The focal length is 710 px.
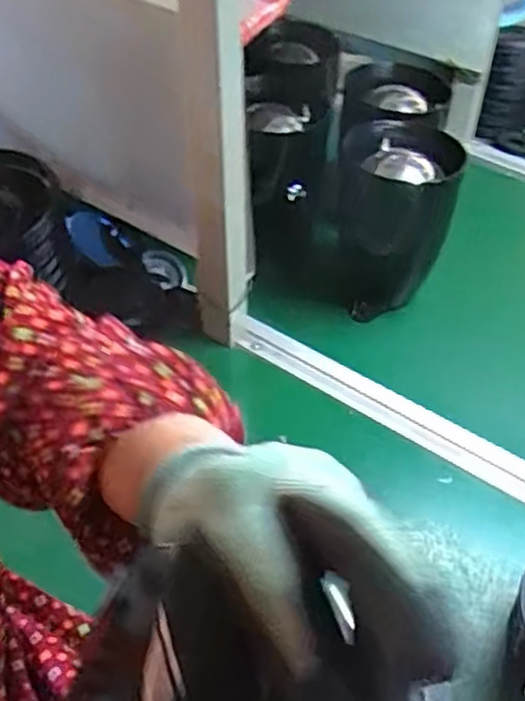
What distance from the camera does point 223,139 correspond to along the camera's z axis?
61.9cm

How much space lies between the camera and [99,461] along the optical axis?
0.347 metres

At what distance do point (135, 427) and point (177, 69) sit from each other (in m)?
0.377

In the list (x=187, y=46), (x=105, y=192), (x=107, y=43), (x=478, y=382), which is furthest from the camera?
(x=478, y=382)

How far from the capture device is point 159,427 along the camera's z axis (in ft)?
1.122

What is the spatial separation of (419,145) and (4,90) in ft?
1.494

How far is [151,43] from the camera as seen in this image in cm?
61.2

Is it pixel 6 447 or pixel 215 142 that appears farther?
pixel 215 142

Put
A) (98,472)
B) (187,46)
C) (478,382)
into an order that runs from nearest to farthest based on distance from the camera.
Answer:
(98,472), (187,46), (478,382)

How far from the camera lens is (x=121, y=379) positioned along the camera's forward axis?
0.352 m

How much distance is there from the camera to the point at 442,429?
697mm

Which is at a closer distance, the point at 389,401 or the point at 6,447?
the point at 6,447

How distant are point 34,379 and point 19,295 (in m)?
0.058

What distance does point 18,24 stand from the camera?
28.05 inches

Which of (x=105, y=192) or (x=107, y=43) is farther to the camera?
(x=105, y=192)

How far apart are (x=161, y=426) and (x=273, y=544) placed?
0.127 m

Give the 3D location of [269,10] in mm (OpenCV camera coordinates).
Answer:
(6, -278, 585)

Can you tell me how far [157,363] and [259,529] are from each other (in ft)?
0.520

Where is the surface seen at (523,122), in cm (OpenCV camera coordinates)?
(42.4, -37.0, 112.4)

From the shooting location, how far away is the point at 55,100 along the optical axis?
0.746 m

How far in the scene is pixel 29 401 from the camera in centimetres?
36.6

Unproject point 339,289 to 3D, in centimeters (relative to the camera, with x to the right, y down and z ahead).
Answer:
(9.4, -7.3, 85.4)

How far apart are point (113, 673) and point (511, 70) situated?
3.392ft
